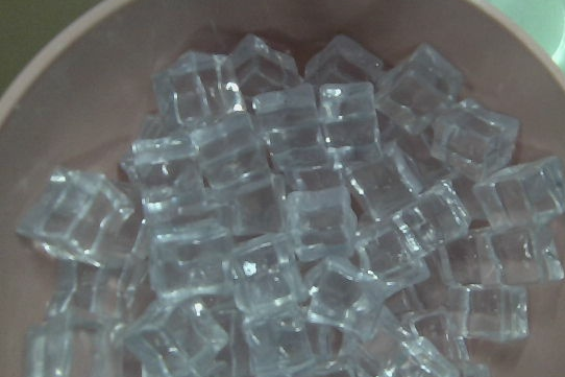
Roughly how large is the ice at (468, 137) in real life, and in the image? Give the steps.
Physical span ≈ 3.2 cm
Edges: (434, 122), (511, 156)
Span in pixels = √((511 - 434)² + (156 - 122)²) = 84 px
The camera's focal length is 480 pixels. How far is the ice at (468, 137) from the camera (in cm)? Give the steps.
Distance = focal length × physical span / span in pixels = 480 × 3.2 / 84 = 18.3 cm
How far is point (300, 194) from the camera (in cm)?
18.1
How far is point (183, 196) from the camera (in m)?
0.164
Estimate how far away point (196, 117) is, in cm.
16.7
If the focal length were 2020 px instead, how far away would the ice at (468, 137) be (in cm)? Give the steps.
Distance = focal length × physical span / span in pixels = 2020 × 3.2 / 84 = 77.0 cm
